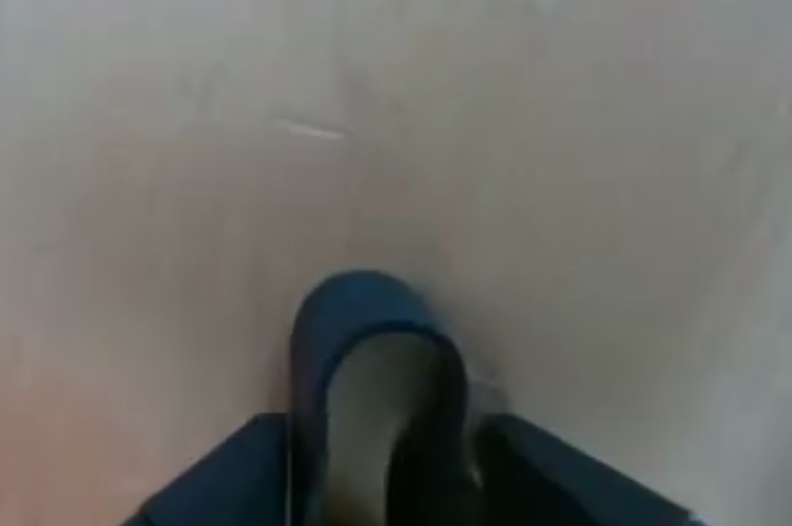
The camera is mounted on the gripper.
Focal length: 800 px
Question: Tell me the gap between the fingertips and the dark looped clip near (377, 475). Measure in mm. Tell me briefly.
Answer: It's 4 mm.

